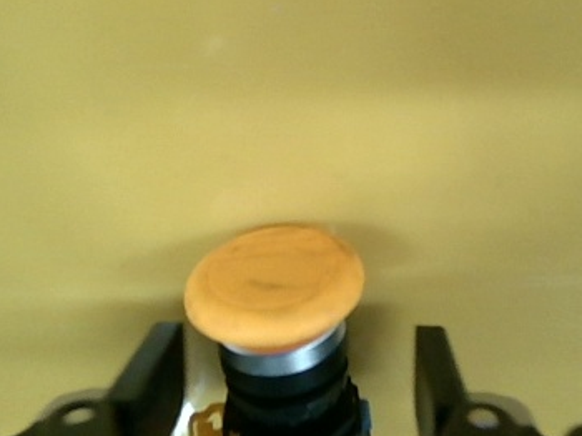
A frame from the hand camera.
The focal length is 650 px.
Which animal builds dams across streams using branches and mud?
The beaver
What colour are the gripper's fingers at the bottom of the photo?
The gripper's fingers are black.
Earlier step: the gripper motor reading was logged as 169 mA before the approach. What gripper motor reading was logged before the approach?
169 mA
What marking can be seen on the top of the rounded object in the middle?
Faint dark smudges
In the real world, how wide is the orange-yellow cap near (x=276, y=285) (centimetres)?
3.9
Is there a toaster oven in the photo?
No, there is no toaster oven in the photo.
